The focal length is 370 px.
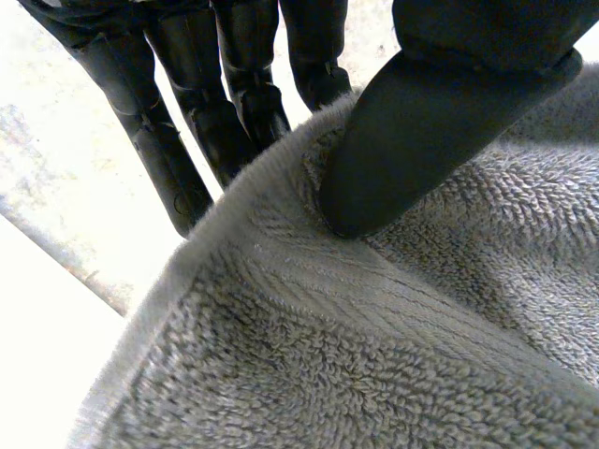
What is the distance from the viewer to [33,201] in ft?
1.887

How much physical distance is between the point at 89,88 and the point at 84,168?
0.123 metres

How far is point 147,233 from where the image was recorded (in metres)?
0.641

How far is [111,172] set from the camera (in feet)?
1.945

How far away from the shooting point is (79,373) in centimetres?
49.1

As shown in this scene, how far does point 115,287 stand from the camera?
65.6cm

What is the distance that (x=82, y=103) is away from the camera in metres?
0.550

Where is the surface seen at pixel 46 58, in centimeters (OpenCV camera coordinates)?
(-36.2, -24.1, 51.9)

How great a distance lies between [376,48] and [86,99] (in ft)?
1.590

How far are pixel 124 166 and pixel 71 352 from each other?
0.945 feet

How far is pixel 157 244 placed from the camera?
652 mm

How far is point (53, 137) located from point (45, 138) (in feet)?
0.039

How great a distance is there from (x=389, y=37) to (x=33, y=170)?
62.9 cm

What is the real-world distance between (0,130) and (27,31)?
146 mm

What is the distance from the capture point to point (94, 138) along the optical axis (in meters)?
0.570

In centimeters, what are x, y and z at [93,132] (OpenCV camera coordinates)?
(-32.2, -14.8, 56.7)

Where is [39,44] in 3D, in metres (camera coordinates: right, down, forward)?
(-0.366, -0.258, 0.512)

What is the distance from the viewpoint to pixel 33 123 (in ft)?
1.772
